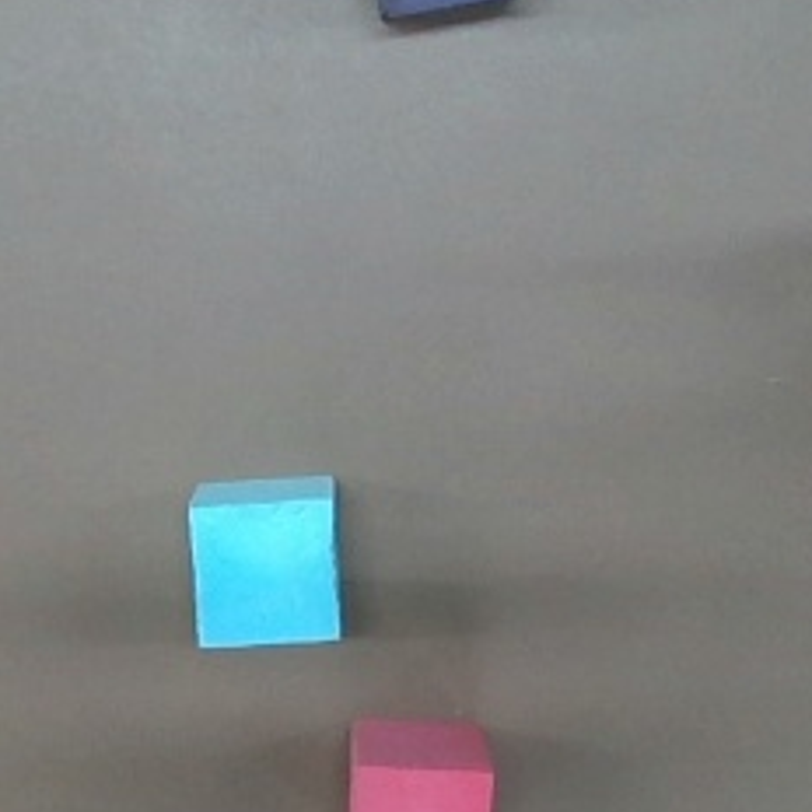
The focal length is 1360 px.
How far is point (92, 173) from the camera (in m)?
0.582
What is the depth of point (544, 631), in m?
0.620
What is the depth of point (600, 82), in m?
0.571
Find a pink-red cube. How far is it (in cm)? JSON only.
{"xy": [421, 778], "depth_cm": 56.8}
